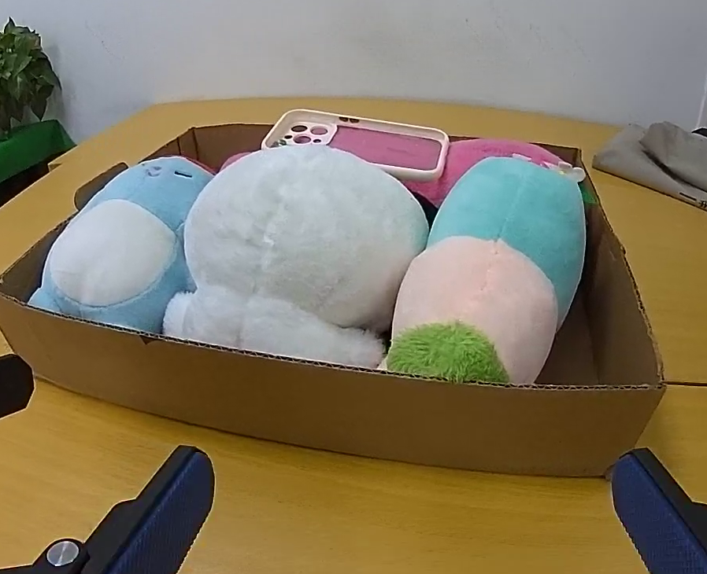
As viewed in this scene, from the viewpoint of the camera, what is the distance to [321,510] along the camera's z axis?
0.235 m

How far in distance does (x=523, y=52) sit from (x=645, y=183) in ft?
1.355

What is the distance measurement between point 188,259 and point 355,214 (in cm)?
10.8

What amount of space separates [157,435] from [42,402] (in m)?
0.109

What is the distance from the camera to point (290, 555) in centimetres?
21.3

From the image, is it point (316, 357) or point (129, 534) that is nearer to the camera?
point (129, 534)

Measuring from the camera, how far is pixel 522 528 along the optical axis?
0.219 metres

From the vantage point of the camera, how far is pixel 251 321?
0.259 metres

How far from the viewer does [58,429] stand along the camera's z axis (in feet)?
0.902

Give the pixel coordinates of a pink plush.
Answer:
(466, 156)

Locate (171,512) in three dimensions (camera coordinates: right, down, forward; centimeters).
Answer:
(-3.8, 4.5, 8.6)

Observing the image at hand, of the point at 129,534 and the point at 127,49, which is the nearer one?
the point at 129,534

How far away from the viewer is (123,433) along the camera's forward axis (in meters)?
0.275

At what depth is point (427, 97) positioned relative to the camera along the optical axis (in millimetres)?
942

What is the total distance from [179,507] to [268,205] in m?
0.193

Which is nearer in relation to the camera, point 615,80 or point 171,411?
point 171,411

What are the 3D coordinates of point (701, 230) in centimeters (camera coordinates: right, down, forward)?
(43.7, -7.8, 50.0)

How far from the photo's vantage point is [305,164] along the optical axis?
0.902 feet
